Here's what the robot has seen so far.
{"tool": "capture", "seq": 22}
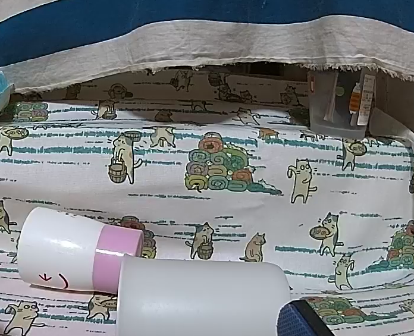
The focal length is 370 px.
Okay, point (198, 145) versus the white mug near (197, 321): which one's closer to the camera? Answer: The white mug near (197, 321)
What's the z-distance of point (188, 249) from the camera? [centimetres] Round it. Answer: 41 centimeters
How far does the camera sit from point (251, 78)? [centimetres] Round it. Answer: 54 centimeters
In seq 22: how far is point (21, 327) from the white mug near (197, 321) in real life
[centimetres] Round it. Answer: 16 centimeters
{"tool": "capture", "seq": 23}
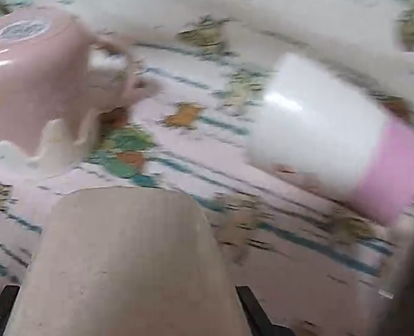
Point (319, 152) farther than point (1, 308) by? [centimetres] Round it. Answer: 12 centimeters
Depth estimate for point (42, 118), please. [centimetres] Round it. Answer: 19 centimeters
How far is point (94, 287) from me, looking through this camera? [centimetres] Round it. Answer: 8 centimeters
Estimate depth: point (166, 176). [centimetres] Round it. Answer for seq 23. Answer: 23 centimeters
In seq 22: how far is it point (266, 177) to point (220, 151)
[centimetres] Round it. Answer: 6 centimeters
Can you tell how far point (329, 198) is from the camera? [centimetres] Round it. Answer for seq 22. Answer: 42 centimeters
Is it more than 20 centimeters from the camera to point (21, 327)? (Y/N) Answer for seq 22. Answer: Y
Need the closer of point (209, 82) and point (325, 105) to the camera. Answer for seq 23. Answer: Point (325, 105)
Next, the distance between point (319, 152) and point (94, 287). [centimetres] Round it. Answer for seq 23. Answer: 16 centimeters
